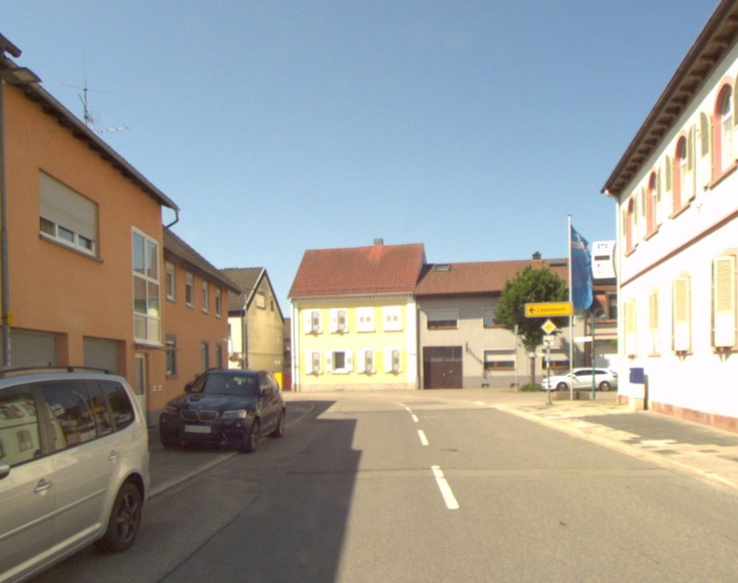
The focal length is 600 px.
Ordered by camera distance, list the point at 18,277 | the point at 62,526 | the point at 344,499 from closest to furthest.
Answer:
1. the point at 62,526
2. the point at 344,499
3. the point at 18,277

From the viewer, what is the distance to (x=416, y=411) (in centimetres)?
2505

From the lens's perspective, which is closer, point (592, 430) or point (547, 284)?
point (592, 430)

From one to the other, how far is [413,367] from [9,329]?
36.0 m

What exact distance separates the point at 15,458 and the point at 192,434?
7.28 meters

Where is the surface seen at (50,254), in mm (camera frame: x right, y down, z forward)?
(-6244, -680, 12040)

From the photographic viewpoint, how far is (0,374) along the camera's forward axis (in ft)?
34.3

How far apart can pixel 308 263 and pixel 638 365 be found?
33.4 m

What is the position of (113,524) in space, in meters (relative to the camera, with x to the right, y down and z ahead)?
(-2.21, 2.01, 4.96)

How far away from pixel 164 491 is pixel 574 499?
5.60 metres

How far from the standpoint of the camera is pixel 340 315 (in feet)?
149

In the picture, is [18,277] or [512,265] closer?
[18,277]

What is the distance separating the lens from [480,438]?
577 inches

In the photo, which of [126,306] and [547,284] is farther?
[547,284]

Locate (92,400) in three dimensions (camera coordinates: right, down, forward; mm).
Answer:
(-2347, 943, 5036)

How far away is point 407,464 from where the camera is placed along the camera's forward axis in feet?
35.0

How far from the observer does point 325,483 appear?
888cm

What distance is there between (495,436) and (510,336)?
94.5 ft

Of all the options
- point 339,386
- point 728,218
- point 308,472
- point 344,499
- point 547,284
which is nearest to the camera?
point 344,499

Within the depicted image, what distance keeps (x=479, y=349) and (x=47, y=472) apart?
4057cm

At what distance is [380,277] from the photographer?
48.0 meters

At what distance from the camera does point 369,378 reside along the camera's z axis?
44.7 metres

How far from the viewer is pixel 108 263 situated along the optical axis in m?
14.7
